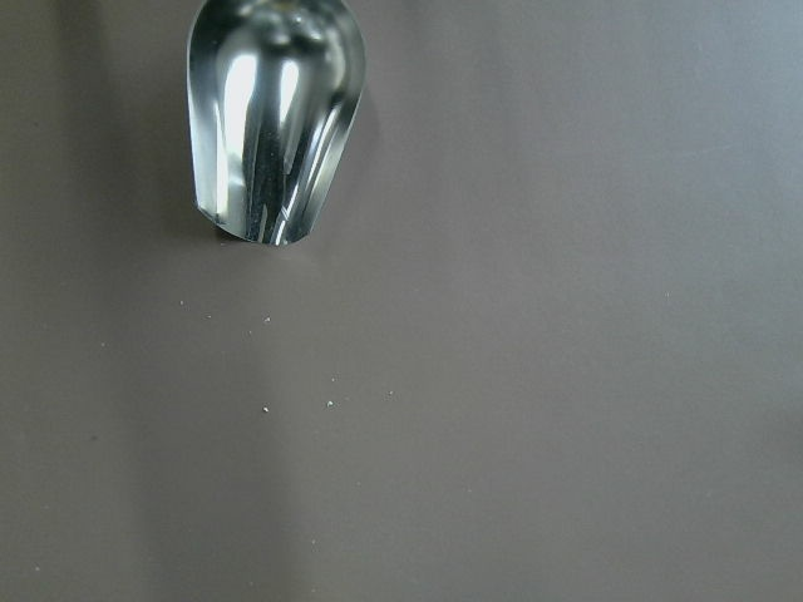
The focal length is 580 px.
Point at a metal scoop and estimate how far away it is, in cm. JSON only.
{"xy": [274, 65], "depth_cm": 32.8}
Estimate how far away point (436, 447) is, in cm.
36.3
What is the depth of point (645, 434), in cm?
36.8
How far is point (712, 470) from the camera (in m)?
0.370
